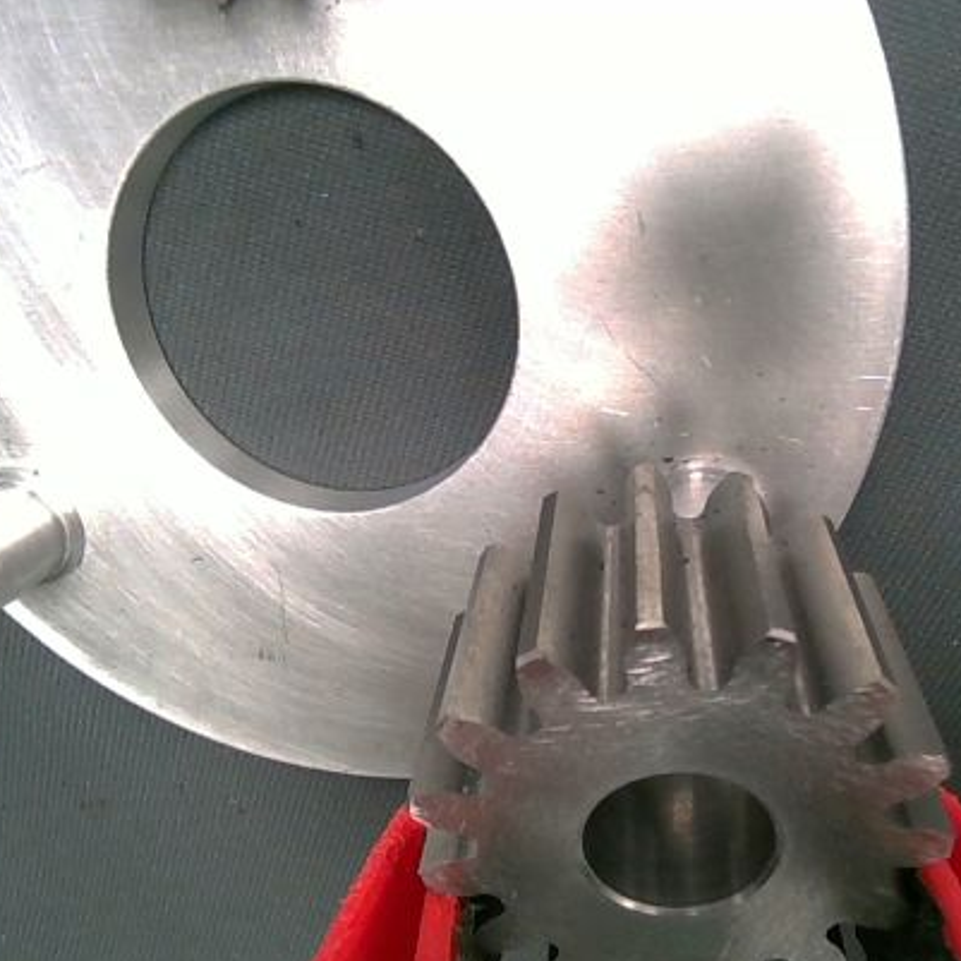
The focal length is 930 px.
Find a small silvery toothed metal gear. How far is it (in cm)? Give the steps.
Location: (681, 765)
Opposite edges: (442, 677), (937, 801)
Apparent size = √((937 − 442)² + (801 − 677)²) = 510 px
True size ≈ 4.0 cm
Distance from the camera = focal length × true size / apparent size = 930 × 4.0 / 510 = 7.3 cm
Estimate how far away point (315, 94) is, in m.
0.101
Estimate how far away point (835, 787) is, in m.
0.069
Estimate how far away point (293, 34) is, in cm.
9.4
